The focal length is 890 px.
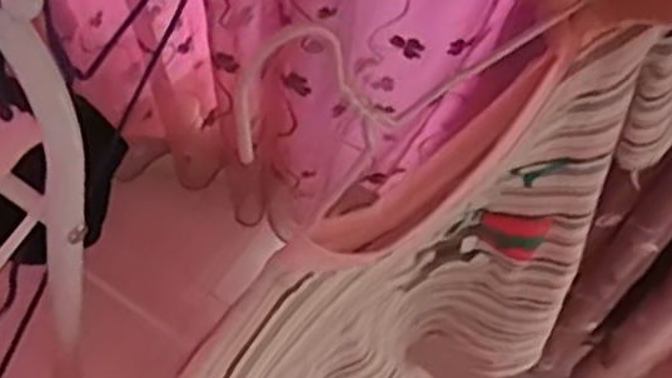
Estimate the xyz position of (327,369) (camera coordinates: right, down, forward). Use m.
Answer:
(-0.007, 0.147, 0.719)

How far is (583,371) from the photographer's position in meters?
1.150

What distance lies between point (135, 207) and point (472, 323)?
67.4 cm

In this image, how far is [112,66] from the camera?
1.206m

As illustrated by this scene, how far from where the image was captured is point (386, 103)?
3.357 ft

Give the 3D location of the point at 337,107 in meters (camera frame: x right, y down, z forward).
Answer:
(0.001, -0.091, 1.000)

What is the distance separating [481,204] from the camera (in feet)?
2.082

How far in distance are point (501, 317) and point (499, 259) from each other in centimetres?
10.2

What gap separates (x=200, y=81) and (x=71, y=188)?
80.3 centimetres

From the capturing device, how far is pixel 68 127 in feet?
1.172

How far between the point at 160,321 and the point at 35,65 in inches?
40.41

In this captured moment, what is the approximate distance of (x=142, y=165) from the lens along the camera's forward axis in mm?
1351

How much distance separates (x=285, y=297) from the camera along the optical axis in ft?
1.468

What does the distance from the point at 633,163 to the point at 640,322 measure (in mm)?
361

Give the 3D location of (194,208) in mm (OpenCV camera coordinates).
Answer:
(-213, 29, 1335)

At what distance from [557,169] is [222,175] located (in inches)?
31.89

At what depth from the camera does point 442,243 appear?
2.312 ft

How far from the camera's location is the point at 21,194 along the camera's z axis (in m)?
0.400
